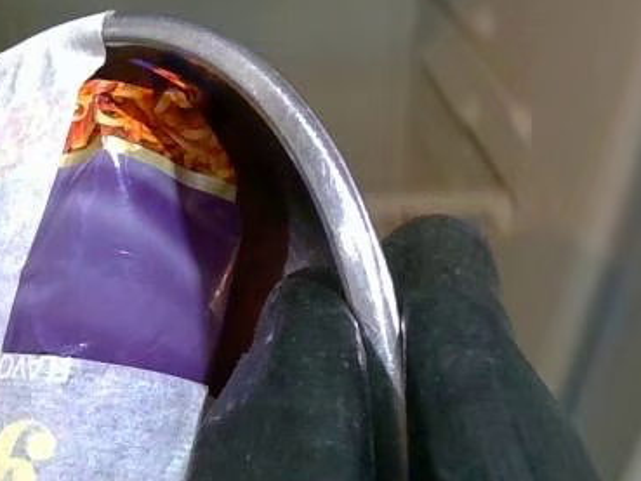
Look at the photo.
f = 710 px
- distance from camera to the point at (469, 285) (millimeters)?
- 79 millimeters
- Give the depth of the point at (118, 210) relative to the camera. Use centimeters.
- 10.8 centimeters
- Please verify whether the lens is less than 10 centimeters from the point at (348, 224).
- yep
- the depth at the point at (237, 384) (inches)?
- 2.9 inches
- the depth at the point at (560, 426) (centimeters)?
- 6.4 centimeters
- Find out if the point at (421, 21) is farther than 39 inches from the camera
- nope
